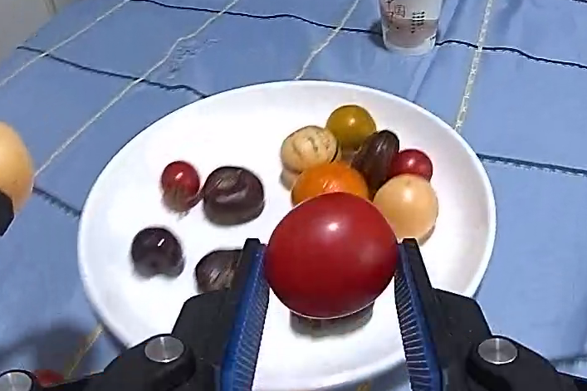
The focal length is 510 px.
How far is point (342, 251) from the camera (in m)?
0.110
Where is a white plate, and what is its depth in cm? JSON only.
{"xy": [239, 126], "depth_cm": 39.2}
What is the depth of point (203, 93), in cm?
46.2
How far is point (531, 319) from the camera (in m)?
0.262
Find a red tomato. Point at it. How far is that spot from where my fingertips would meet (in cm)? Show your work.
Where the fingertips would meet: pixel (336, 266), depth ~ 12.9 cm
Red tomato: pixel (331, 254), depth ~ 11.0 cm
Ahead = object depth - fingertip depth = 11.0 - 12.9 = -1.9 cm
Right of the fingertips ~ -0.1 cm
Down from the fingertips ~ -0.8 cm
Total distance = sqrt(ahead**2 + right**2 + down**2) = sqrt((-1.9)**2 + (-0.1)**2 + (-0.8)**2) = 2.1 cm
